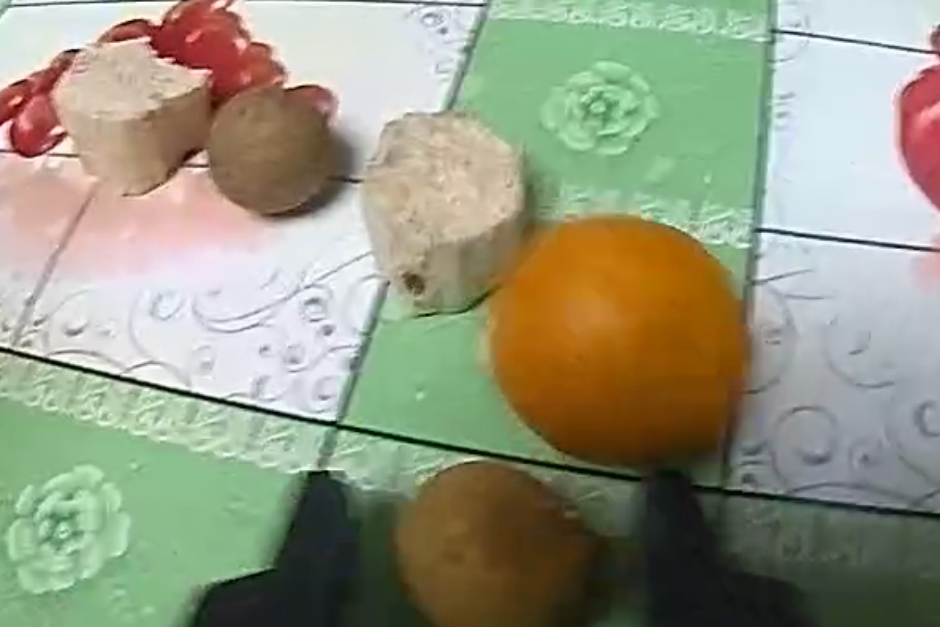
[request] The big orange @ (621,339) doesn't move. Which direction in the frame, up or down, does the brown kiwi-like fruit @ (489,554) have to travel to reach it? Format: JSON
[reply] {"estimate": "up"}
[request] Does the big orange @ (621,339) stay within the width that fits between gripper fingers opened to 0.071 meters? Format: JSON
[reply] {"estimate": true}
